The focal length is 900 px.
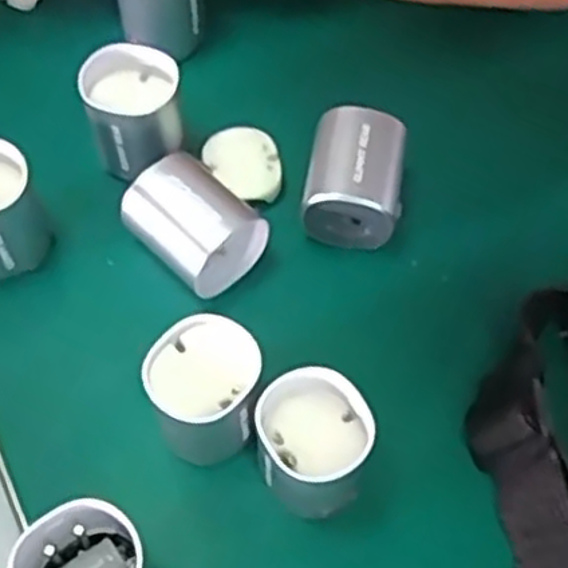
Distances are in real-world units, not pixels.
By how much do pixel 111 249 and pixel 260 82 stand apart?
8.2cm

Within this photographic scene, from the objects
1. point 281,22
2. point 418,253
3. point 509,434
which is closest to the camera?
point 509,434

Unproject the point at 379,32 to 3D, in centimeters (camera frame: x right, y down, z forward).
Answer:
(3.5, -9.1, 32.8)

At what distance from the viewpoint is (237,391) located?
238 mm

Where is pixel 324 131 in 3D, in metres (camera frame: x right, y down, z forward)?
(0.013, -0.048, 0.290)

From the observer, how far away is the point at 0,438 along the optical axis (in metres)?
0.264

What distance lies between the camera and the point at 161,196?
0.273 m

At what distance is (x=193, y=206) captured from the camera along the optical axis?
0.270 meters

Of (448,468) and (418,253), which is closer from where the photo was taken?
(448,468)

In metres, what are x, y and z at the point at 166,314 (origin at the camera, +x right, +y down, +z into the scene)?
(-0.037, 0.010, 0.282)

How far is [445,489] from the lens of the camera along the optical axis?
25.4 centimetres

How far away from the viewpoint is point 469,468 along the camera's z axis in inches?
10.12

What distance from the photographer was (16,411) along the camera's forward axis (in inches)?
10.56

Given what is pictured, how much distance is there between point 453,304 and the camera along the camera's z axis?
0.921ft

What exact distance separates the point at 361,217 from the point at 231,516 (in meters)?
0.099

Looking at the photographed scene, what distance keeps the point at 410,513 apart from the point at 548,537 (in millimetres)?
38

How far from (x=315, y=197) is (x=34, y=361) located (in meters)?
0.100

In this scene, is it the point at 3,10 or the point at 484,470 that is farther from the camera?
the point at 3,10

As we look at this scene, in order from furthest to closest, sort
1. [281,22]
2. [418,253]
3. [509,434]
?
[281,22] → [418,253] → [509,434]

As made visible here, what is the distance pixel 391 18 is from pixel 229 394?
16.5cm

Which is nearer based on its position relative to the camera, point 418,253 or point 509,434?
point 509,434

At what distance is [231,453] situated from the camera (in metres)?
0.259

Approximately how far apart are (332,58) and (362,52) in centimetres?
1.1
